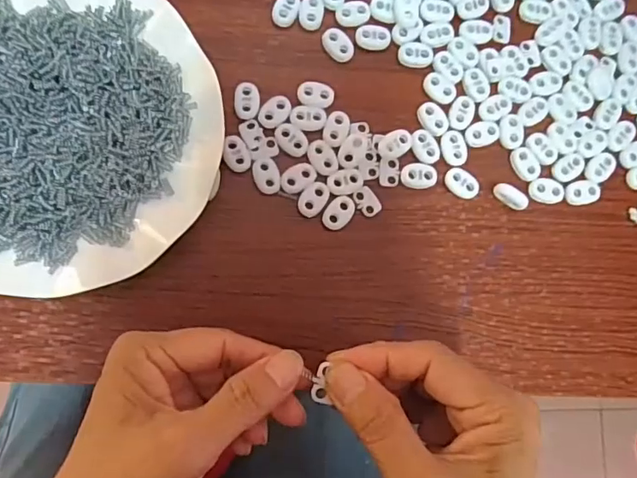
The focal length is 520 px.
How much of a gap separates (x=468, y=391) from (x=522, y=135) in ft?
0.633

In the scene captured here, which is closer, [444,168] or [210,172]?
[210,172]

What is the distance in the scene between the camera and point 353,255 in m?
0.317

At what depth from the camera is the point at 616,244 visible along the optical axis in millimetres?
347

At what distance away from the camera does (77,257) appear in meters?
0.276

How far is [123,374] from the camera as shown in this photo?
0.685ft

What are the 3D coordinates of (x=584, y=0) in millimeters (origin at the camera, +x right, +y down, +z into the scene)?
(179, -161, 365)

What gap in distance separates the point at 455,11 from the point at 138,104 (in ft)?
0.699

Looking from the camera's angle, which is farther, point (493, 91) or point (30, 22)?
point (493, 91)

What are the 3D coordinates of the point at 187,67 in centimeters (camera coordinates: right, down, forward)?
(-7.6, -9.9, 30.0)

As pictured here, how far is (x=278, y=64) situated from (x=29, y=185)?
16.3 cm

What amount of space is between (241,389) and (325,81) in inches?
8.00

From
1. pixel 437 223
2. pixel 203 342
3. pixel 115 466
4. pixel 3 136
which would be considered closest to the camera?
pixel 115 466

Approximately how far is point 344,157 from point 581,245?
0.166m

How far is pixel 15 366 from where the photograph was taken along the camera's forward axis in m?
0.277

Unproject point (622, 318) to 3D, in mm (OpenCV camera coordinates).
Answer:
(194, 51, 339)

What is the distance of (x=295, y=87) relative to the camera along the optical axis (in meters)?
0.324

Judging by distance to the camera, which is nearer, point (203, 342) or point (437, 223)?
point (203, 342)

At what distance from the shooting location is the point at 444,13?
34.7 centimetres

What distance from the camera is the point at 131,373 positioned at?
0.687 feet

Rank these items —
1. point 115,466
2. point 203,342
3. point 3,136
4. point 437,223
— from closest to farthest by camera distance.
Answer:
point 115,466 < point 203,342 < point 3,136 < point 437,223

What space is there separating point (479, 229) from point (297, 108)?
13.8 centimetres

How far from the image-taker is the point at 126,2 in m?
0.300
